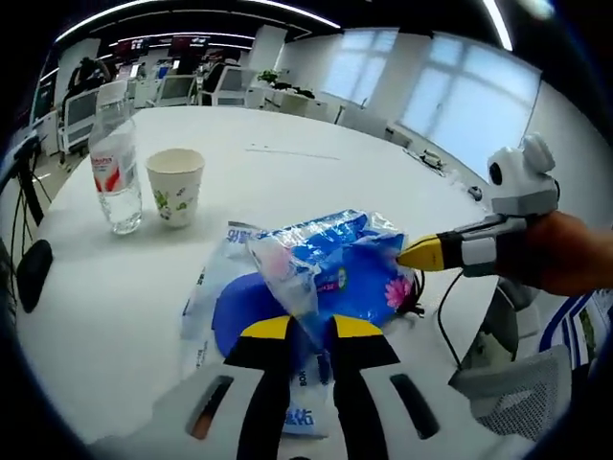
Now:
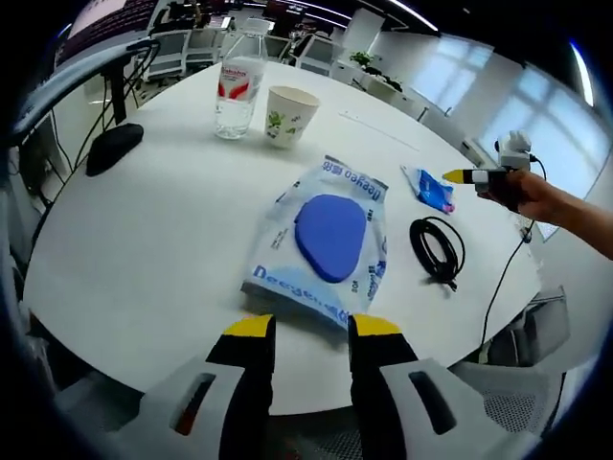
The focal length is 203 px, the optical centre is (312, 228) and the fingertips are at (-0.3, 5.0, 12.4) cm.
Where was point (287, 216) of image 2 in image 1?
[201, 327]
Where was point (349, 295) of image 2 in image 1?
[299, 391]
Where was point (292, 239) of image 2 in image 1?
[216, 350]
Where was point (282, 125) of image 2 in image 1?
[169, 203]
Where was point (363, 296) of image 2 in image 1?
[316, 385]
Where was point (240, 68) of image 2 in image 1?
[106, 153]
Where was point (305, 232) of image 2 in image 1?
[225, 339]
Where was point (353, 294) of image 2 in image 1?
[304, 388]
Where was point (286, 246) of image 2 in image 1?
[212, 360]
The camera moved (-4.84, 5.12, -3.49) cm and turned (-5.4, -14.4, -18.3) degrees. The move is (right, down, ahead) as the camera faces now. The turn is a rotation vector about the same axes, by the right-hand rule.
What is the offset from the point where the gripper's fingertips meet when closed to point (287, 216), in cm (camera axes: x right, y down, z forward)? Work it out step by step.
Match in image 1: (201, 327)
Lens distortion: too large to triangulate
Estimated depth ≈ 19.3 cm
Right of the camera = (x − centre x) × depth ÷ focal length = (287 − 312) × 19.3 ÷ 203 = -2.4 cm
Down from the camera = (y − centre y) × depth ÷ focal length = (216 − 228) × 19.3 ÷ 203 = -1.1 cm
Offset = (right, down, depth) − fingertips = (-2.4, -1.1, 19.3) − (-0.3, 5.0, 12.4) = (-2.1, -6.1, 6.9) cm
Between the fingers? no
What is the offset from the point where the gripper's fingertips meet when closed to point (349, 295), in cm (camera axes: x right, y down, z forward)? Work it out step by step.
Match in image 1: (299, 391)
Lens distortion: too large to triangulate
Estimated depth ≈ 16.9 cm
Right of the camera ≈ 3.2 cm
Down from the camera ≈ 5.9 cm
Offset = (right, down, depth) − fingertips = (3.2, 5.9, 16.9) − (-0.3, 5.0, 12.4) = (3.5, 0.9, 4.5) cm
Between the fingers? no
